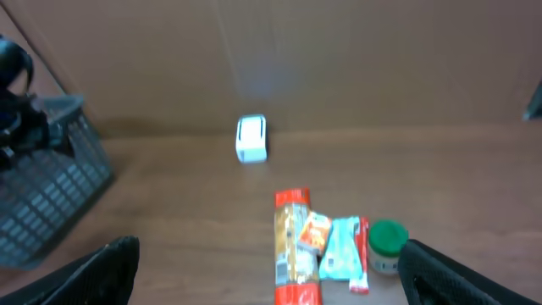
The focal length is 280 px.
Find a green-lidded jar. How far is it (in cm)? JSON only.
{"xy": [388, 233], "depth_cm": 48.5}
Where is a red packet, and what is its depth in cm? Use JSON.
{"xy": [358, 285], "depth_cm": 50.0}
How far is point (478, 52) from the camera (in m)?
0.662
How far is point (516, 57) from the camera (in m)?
0.651
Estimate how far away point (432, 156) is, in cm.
72.0
